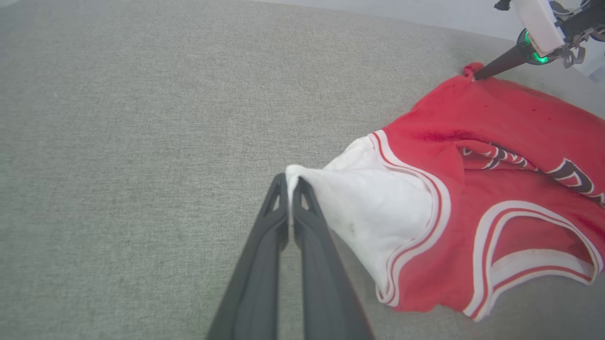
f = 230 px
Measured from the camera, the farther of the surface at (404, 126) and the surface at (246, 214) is the surface at (404, 126).
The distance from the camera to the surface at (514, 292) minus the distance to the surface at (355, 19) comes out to -0.181 metres.
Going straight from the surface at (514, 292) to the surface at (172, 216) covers 0.266 metres.
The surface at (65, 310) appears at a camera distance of 0.124 metres.
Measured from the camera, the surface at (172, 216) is 0.159 metres away.
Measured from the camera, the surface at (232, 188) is 0.175 metres away.
